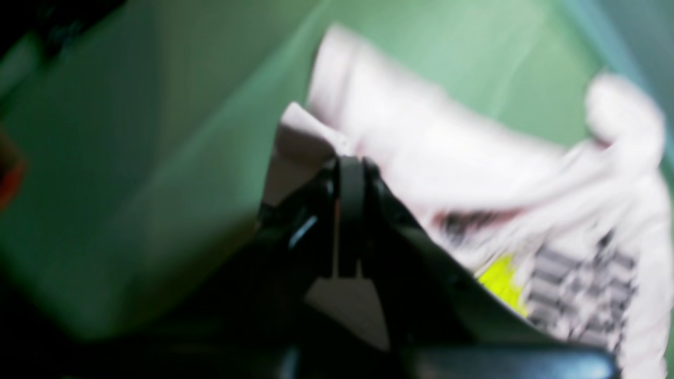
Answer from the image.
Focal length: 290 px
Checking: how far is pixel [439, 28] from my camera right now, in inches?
Around 14.3 inches
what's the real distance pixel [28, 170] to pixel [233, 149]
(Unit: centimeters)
Around 13.3 centimeters
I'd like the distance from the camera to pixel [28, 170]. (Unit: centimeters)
Around 19.0 centimeters
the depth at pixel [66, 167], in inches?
Around 7.8 inches
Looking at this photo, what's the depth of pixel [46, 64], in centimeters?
Around 20.8 centimeters
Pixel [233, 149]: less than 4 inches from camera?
No
